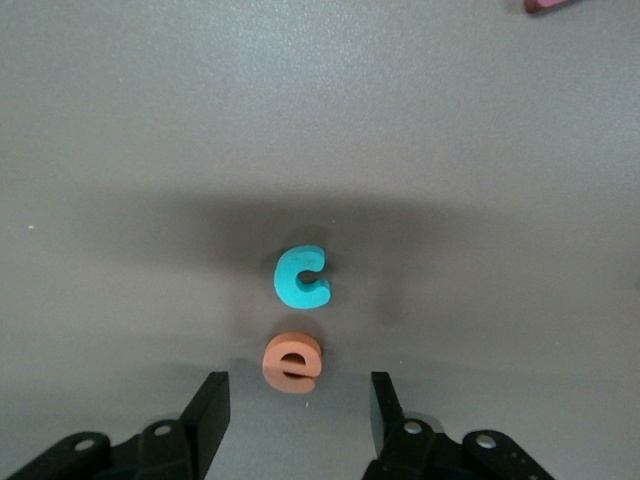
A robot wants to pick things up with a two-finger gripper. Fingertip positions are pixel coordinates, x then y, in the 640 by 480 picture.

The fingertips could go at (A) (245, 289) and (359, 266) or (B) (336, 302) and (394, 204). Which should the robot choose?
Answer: A

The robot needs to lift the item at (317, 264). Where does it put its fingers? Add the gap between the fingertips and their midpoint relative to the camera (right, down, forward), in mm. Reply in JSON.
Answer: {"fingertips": [[250, 286], [353, 265]], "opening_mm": 43, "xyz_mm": [-9, 13, 158]}

